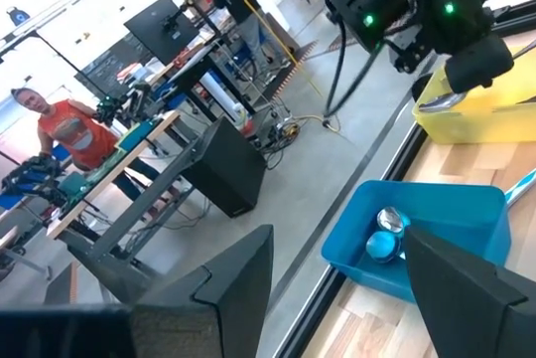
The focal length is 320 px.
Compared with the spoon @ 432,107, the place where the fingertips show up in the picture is lower.
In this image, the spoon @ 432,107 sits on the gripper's right.
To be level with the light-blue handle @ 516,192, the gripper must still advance 234 mm.
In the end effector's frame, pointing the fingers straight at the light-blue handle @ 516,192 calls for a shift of 218 mm right and 77 mm down.
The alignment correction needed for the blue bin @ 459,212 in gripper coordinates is 158 mm right and 101 mm down.
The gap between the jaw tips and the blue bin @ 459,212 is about 300 mm.
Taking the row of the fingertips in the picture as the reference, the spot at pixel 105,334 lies below it.
